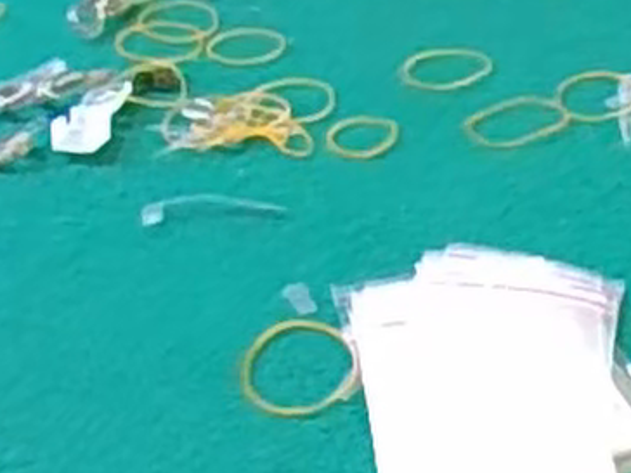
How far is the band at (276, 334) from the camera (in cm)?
45.6
